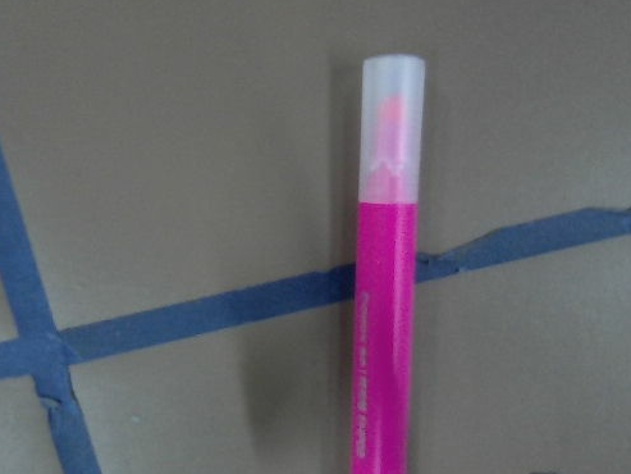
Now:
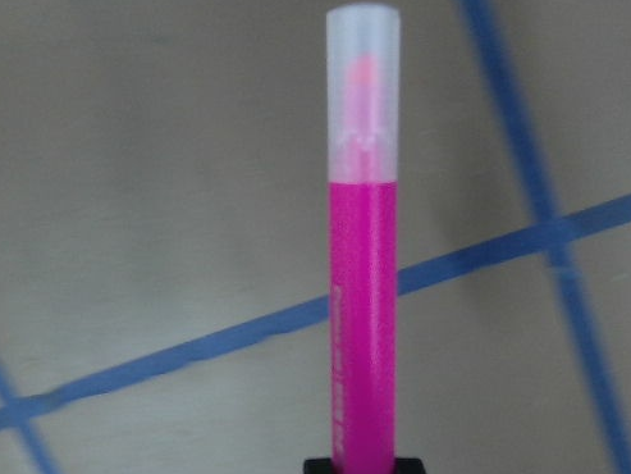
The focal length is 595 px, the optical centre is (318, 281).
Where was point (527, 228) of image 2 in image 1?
[9, 348]
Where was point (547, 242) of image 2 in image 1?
[36, 369]
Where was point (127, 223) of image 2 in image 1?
out of view
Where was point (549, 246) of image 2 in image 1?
[40, 375]
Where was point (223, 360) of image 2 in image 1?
out of view
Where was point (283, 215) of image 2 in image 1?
out of view
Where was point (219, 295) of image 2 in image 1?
out of view
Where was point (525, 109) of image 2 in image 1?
out of view
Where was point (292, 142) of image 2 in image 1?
out of view
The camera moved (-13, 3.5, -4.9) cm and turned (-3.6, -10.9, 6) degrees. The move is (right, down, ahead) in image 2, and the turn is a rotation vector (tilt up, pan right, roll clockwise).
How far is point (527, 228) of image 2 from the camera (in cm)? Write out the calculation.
Match in image 1: (9, 348)
Lens distortion: small
Corrected for the turn = (9, 348) rotated by (3.6, 10.9, -6) degrees = (148, 331)
Disparity in x = 148 - 527 = -379 px
Pixels from centre = 148 - 318 = -170 px
Depth = (focal length * move right - pixels from centre * move ahead) / disparity = (595 * (-13) - (-170) * (-4.9)) / (-379) = (-7735 - 833) / (-379) = -8568 / (-379) = 22.6 cm
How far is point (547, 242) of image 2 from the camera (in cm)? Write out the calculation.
Match in image 1: (36, 369)
Lens distortion: small
Corrected for the turn = (36, 369) rotated by (3.6, 10.9, -6) degrees = (174, 348)
Disparity in x = 174 - 547 = -373 px
Pixels from centre = 174 - 318 = -144 px
Depth = (focal length * move right - pixels from centre * move ahead) / disparity = (595 * (-13) - (-144) * (-4.9)) / (-373) = (-7735 - 705.6) / (-373) = -8440.6 / (-373) = 22.6 cm
